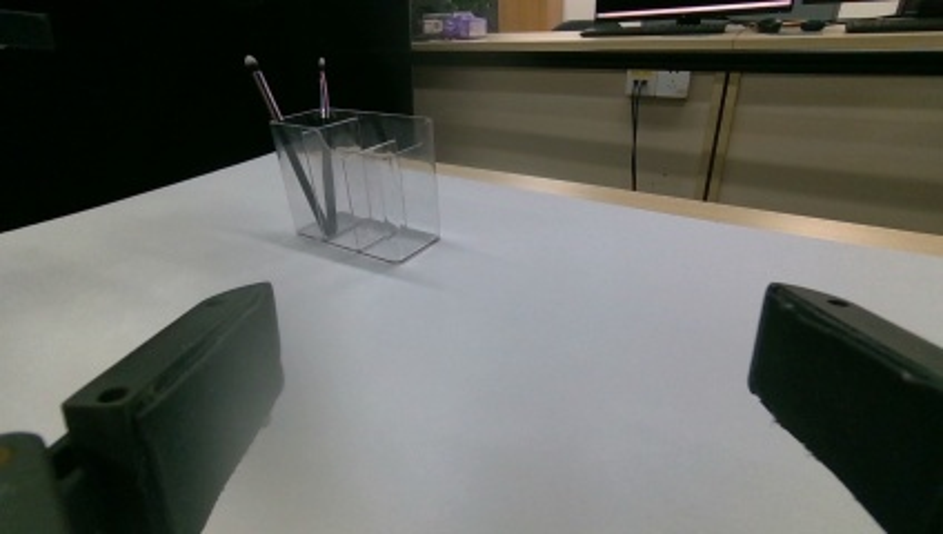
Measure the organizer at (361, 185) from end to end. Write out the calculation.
Real size: about 11.9 cm
Opposite edges: (355, 112), (355, 250)
Size in the image = 250 - 112 = 138 px
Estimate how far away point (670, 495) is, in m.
0.190
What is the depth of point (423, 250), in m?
0.395
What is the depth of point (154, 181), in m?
0.885
